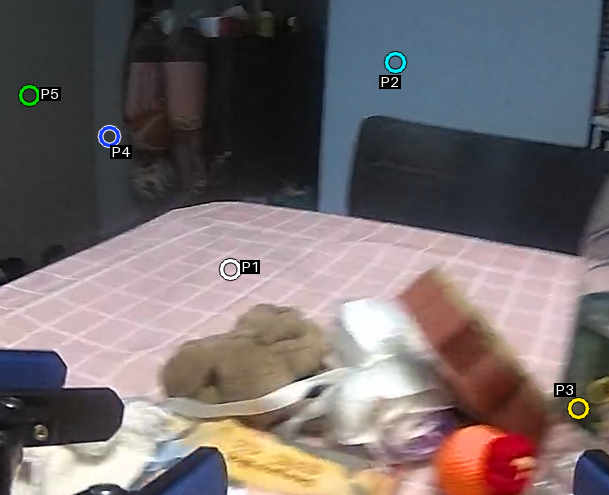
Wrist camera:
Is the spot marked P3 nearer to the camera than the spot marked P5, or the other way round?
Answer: The spot marked P3.
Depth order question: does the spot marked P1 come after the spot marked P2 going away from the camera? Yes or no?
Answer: No.
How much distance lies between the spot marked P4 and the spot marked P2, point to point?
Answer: 1.53 meters.
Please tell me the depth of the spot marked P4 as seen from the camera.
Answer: 2.95 meters.
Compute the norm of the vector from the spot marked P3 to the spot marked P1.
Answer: 0.43 meters.
